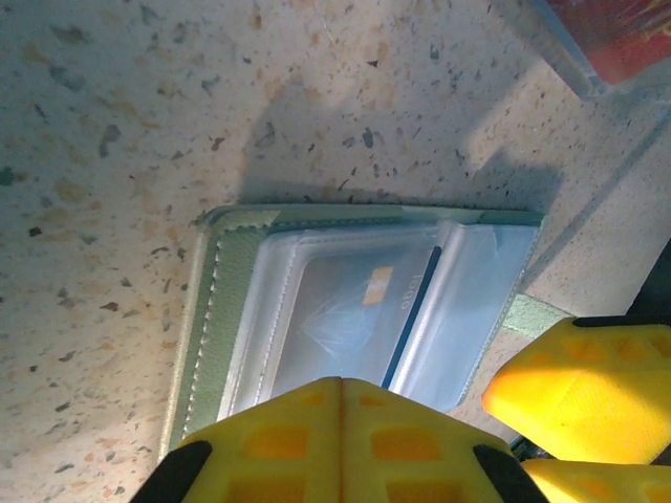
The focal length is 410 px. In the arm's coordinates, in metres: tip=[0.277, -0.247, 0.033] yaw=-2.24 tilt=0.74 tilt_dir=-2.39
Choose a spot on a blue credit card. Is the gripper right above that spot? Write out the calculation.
Blue credit card: at (351, 314)
Spot straight below the gripper: (305, 367)
Offset right in the image: about 0.015 m
Offset up in the image: about 0.008 m
Image right, in the arm's axes = (cos(yaw), sin(yaw)) = (cos(-2.24), sin(-2.24)) = (-0.620, -0.784)
Image up, in the arm's axes = (-sin(yaw), cos(yaw)) = (0.784, -0.620)
Move = offset right * image right + offset up * image up = 0.015 * (-0.620, -0.784) + 0.008 * (0.784, -0.620) = (-0.003, -0.017) m
New position = tip + move = (0.277, -0.247) + (-0.003, -0.017) = (0.274, -0.264) m
Distance to move = sqrt((-0.003)^2 + (-0.017)^2) = 0.017 m
Lined up (within 0.02 m)? 0.017 < 0.02, so yes
